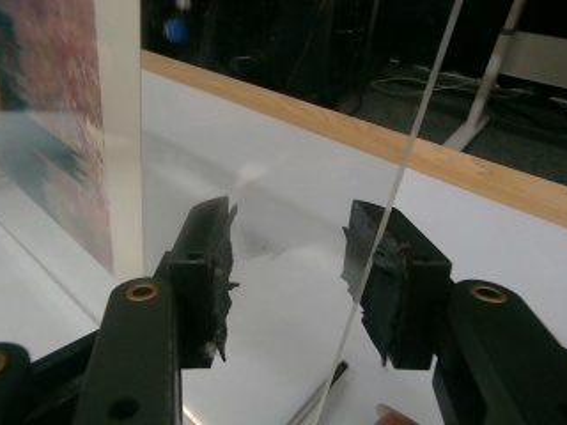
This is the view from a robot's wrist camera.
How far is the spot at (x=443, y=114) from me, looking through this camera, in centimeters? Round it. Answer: about 177 centimeters
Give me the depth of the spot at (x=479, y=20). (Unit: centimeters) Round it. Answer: about 181 centimeters
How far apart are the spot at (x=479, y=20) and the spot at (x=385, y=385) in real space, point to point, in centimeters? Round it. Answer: about 205 centimeters
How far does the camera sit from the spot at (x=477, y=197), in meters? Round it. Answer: about 0.32 meters
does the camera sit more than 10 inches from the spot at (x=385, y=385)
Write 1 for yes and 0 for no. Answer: 0
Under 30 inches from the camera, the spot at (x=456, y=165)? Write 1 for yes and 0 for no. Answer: 1
